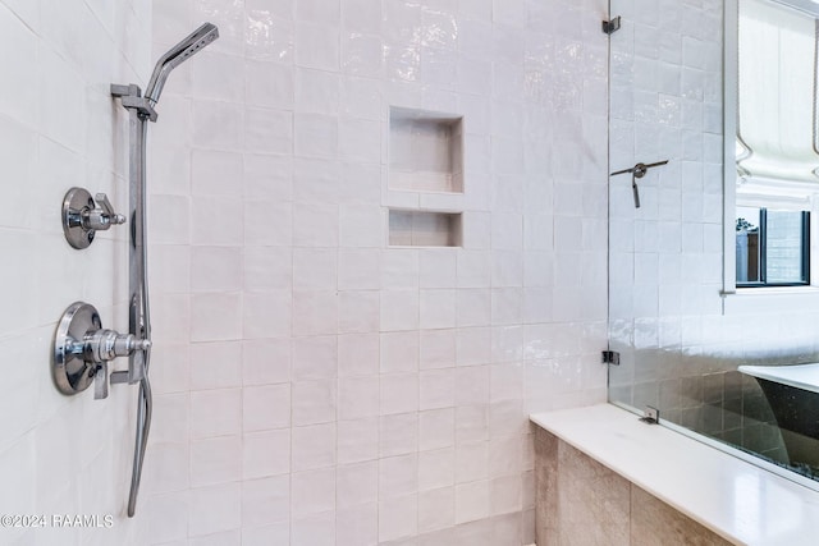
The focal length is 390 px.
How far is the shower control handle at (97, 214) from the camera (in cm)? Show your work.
Edge pixels: (62, 228), (108, 198)
True span ≈ 11.5 cm
Span in pixels = √((108 − 62)² + (228 − 198)²) = 55 px
Distance = focal length × true span ÷ span in pixels = 390 × 11.5 ÷ 55 = 81.5 cm
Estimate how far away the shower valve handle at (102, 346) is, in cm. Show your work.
Edge pixels: (52, 347), (150, 347)
True span ≈ 20.4 cm
Span in pixels = 150 − 52 = 98 px
Distance = focal length × true span ÷ span in pixels = 390 × 20.4 ÷ 98 = 81.2 cm
